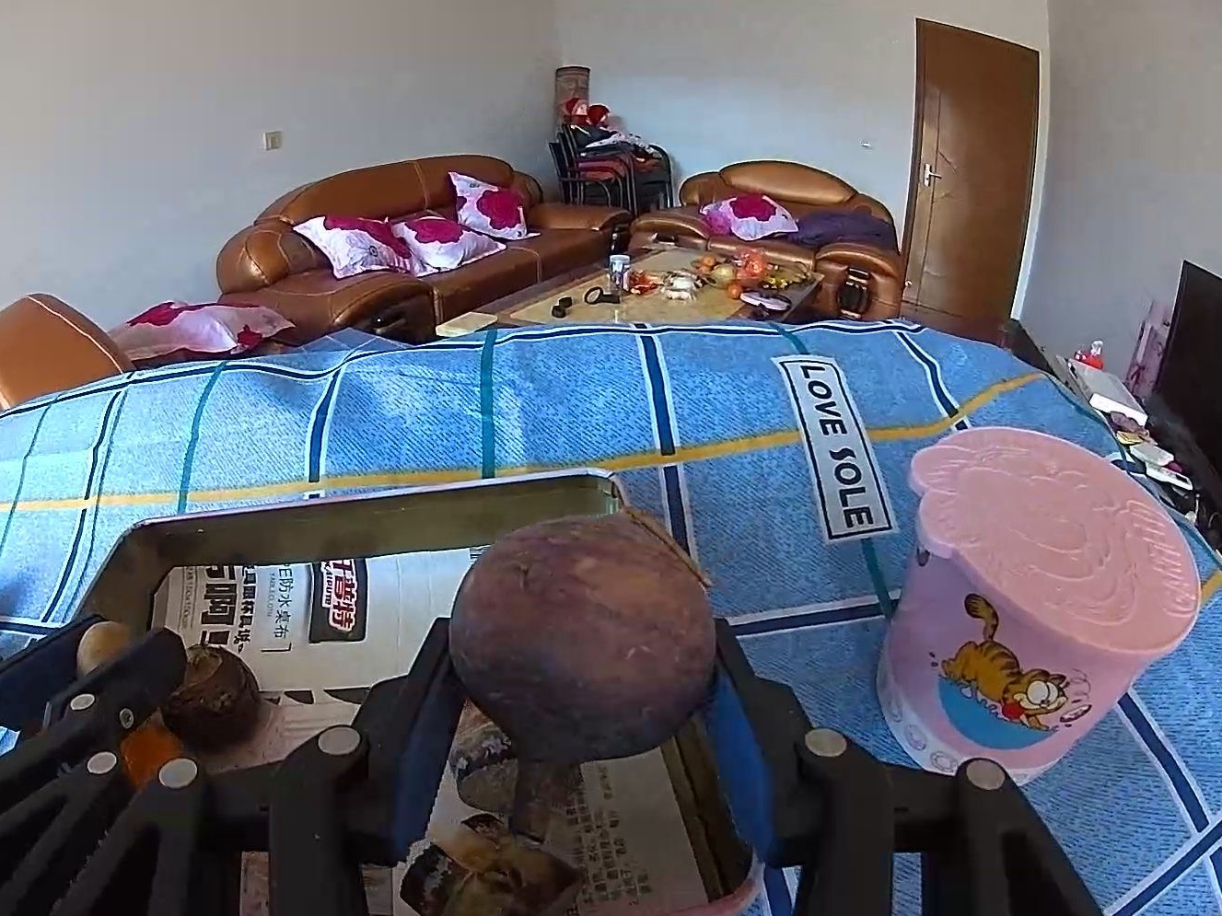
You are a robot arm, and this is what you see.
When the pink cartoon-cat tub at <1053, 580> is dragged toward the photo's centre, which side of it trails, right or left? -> right
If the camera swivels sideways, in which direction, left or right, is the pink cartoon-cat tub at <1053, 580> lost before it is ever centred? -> left
